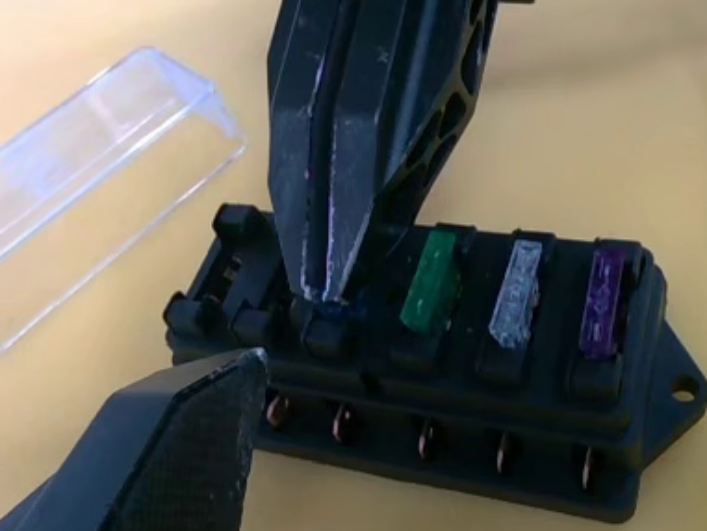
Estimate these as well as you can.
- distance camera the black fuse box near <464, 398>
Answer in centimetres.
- 13.1 cm
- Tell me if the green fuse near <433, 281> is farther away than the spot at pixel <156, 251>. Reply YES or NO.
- NO
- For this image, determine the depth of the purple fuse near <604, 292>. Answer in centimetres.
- 12.5 cm
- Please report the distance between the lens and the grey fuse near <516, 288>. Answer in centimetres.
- 13.1 cm
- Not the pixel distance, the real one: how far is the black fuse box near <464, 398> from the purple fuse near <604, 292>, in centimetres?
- 3.1 cm
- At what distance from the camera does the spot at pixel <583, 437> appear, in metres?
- 0.125 m
